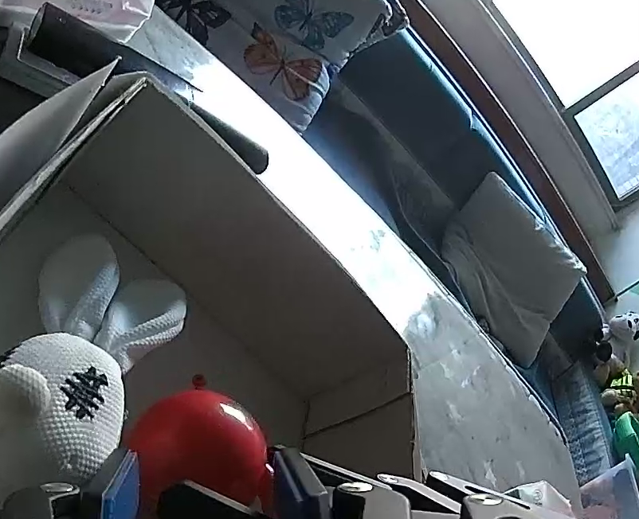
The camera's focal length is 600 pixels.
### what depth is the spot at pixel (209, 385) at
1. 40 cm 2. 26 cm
2

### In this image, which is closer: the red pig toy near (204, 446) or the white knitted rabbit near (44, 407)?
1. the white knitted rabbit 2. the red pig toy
1

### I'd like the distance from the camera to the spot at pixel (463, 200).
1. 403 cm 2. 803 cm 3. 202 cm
3

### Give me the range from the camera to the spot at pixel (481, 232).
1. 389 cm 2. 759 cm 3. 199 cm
3

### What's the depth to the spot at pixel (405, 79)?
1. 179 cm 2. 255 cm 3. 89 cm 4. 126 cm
1

